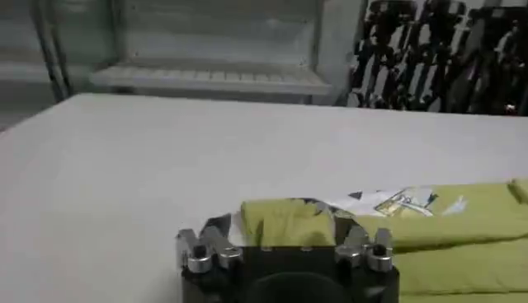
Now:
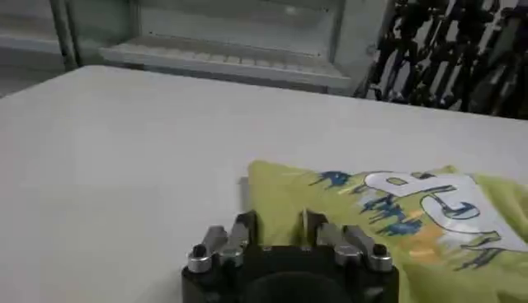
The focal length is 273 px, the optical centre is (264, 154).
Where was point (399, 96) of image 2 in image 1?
[380, 99]
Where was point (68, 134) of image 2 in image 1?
[65, 163]
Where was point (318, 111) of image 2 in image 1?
[297, 122]
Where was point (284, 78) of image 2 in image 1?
[268, 90]
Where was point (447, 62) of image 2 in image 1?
[422, 64]
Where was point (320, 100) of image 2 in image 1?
[300, 111]
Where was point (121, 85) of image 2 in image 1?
[111, 111]
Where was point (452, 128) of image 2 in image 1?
[423, 128]
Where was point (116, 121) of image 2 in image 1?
[109, 146]
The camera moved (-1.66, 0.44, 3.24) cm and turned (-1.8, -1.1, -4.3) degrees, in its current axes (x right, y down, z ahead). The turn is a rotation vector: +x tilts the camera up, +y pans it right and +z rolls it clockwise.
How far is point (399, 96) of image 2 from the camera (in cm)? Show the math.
Match in image 1: (380, 99)
Lens distortion: small
Without the rotation = (380, 99) rotated by (1.8, 1.1, 4.3) degrees = (391, 99)
Shift in x = 391 - 399 = -8 px, too small to triangulate
Depth ≈ 111.8 cm
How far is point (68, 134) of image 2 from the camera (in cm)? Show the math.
Match in image 1: (65, 163)
Lens distortion: small
Without the rotation = (65, 163) rotated by (1.8, 1.1, 4.3) degrees = (73, 140)
Shift in y = 140 - 134 = 6 px, too small to triangulate
Depth ≈ 31.1 cm
